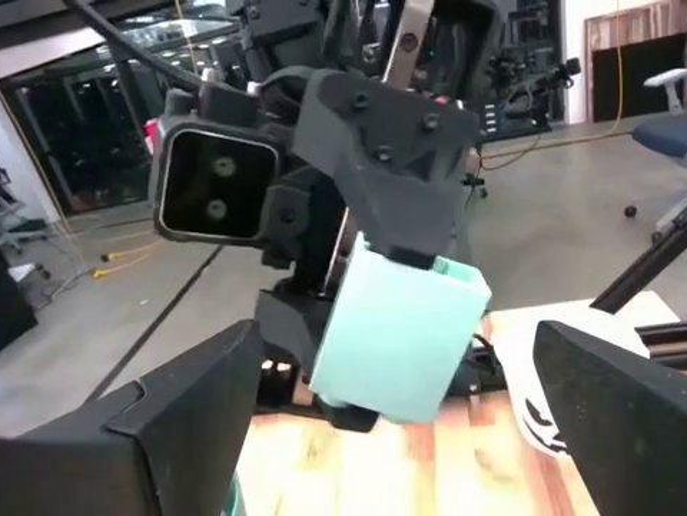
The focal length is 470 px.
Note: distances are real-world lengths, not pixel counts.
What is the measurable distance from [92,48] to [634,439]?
5.679m

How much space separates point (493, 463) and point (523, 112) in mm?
1468

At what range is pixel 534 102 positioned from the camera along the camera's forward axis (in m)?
1.658

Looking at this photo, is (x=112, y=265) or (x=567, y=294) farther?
(x=112, y=265)

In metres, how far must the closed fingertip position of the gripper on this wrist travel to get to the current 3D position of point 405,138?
0.072

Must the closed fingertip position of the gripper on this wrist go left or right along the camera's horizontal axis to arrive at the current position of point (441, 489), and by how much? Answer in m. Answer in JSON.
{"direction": "right", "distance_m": 0.093}

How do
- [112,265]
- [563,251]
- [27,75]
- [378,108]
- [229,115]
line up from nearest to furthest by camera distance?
1. [378,108]
2. [229,115]
3. [563,251]
4. [112,265]
5. [27,75]

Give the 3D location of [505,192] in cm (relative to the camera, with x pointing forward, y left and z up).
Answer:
(357.1, -127.0, 50.8)

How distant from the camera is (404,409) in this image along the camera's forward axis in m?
0.107

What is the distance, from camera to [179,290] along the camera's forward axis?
331.0 centimetres

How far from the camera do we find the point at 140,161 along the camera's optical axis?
16.848 ft

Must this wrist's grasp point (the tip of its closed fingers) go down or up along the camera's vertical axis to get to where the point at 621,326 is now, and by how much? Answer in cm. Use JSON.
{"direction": "down", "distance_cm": 5.4}

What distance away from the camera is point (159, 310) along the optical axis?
3093 mm

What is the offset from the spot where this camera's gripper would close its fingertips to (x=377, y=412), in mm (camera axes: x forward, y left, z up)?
(2, 6, -17)

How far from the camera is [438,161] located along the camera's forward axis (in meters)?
0.143

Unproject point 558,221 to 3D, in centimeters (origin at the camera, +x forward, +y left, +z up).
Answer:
(290.4, -137.8, 23.3)

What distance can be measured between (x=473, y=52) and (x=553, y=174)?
3.970 m

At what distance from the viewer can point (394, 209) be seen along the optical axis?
11.2 centimetres

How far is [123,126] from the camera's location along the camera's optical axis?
16.410 feet

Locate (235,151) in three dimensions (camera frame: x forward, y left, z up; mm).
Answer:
(180, 41, 41)

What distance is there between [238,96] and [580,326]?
1.571ft

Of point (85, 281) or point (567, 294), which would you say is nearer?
point (567, 294)

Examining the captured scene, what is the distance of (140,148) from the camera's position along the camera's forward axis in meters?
5.091

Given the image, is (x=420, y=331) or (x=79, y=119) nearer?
(x=420, y=331)

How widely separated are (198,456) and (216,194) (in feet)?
0.404

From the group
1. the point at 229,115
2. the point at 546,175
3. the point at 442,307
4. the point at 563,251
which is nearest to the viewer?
the point at 442,307

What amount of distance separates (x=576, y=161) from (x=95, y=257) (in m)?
4.346
